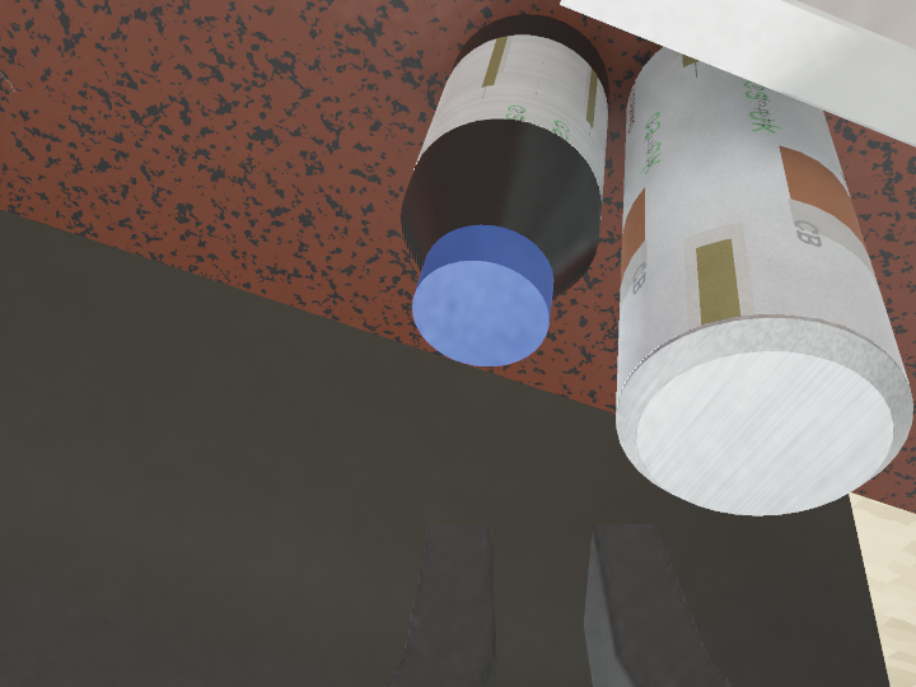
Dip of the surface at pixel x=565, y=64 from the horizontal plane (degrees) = 90
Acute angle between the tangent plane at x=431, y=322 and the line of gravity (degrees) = 90
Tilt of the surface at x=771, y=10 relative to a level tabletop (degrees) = 0
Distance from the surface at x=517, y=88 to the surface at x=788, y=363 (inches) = 4.1
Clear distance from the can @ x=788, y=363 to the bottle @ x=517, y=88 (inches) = 0.2
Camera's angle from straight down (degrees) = 43
